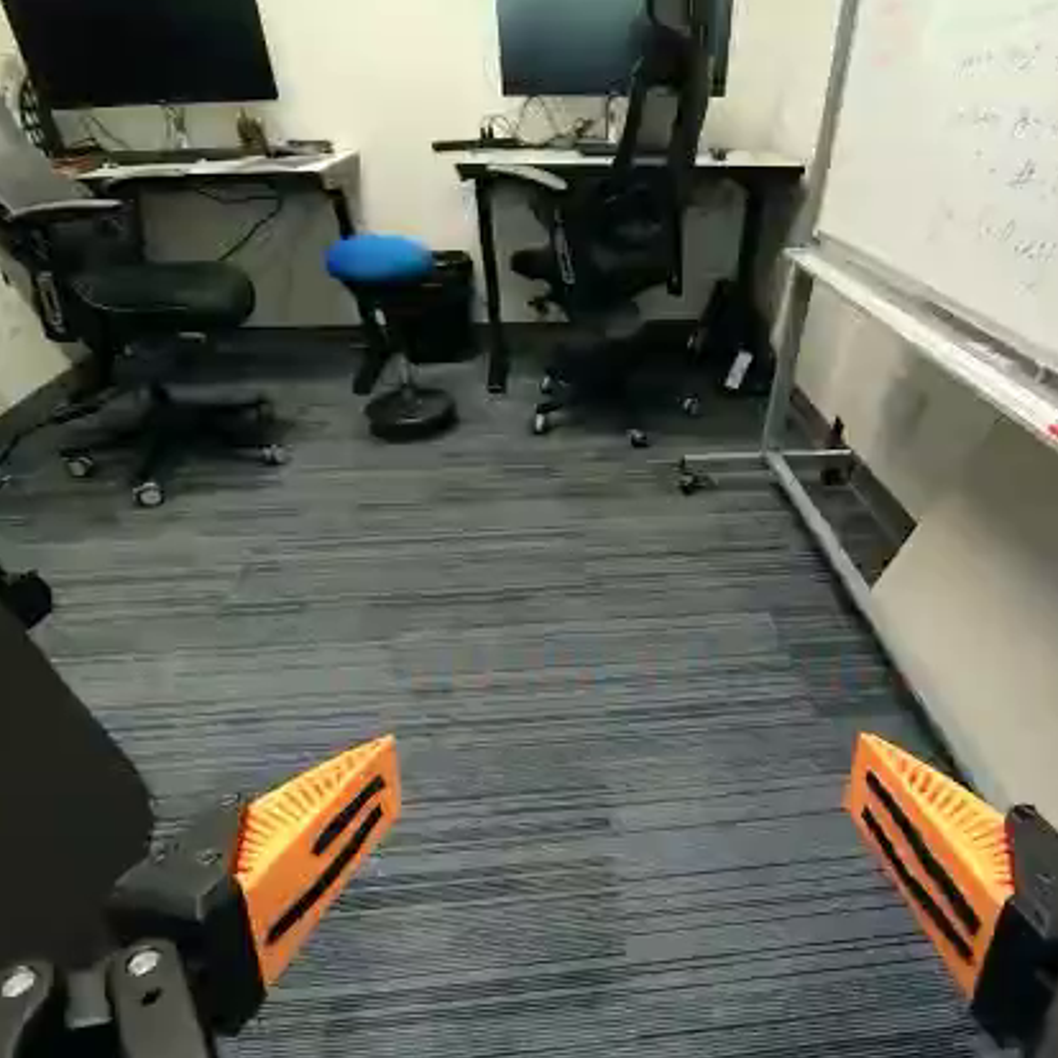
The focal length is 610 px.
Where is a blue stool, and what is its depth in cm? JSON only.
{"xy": [389, 269], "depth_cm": 183.0}
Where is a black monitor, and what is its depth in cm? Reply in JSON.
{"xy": [134, 39], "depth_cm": 197.4}
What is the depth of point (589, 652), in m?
1.413
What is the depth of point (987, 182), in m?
0.913
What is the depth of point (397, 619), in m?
1.489
